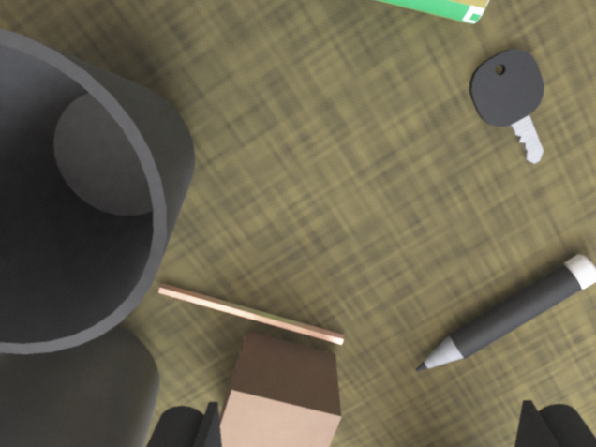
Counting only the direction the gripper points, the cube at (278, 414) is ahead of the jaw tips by 57 mm.
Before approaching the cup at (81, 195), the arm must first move 104 mm to the left and 32 mm up.
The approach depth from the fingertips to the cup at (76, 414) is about 38 mm.
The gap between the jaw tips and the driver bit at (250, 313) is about 106 mm.
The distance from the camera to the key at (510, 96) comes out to 178 mm.
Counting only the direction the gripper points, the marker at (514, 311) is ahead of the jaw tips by 91 mm.
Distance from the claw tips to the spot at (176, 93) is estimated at 138 mm.
